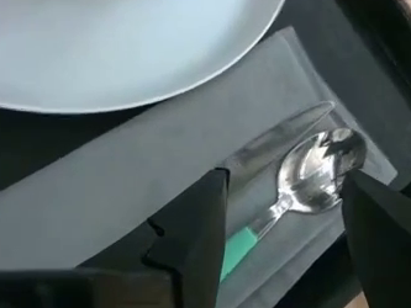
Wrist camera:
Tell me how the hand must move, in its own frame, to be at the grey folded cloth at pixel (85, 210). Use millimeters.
Left 91 millimeters, down 49 millimeters, forward 66 millimeters
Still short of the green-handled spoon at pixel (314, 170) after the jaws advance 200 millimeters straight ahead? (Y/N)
N
